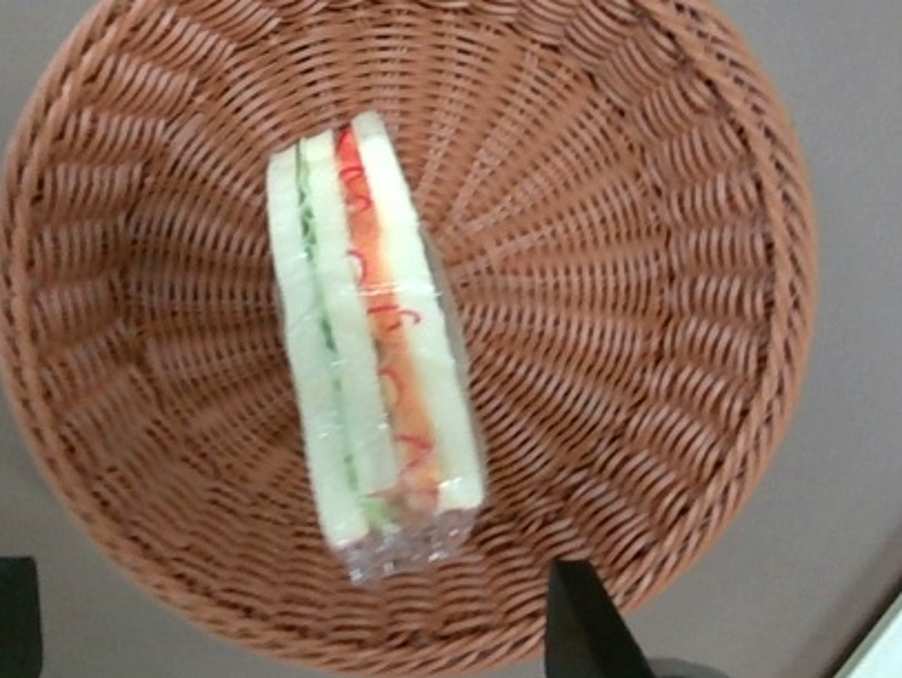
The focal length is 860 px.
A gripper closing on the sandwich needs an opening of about 0.052 meters.
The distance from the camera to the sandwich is 0.263 meters.
